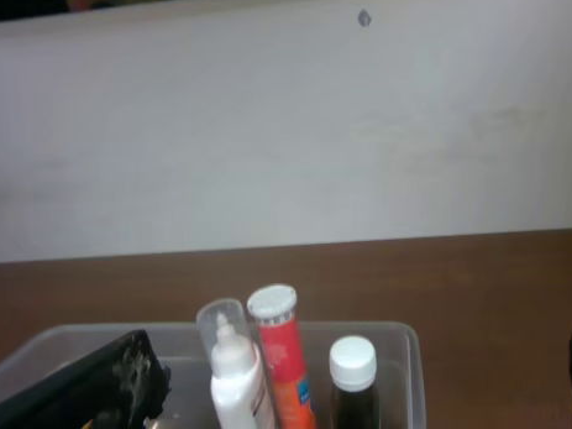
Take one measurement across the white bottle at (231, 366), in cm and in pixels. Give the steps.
Actual size ≈ 3.2 cm
Edge pixels: (212, 371), (260, 361)
Apparent size = √((260 - 212)² + (371 - 361)²) = 49 px
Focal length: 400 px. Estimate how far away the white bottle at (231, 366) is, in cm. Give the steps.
Depth = focal length × actual size / apparent size = 400 × 3.2 / 49 = 26.1 cm
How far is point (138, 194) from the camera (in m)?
0.673
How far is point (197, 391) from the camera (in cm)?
35.0
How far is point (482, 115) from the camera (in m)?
0.577
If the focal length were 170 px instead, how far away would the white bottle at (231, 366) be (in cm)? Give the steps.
Depth = focal length × actual size / apparent size = 170 × 3.2 / 49 = 11.1 cm
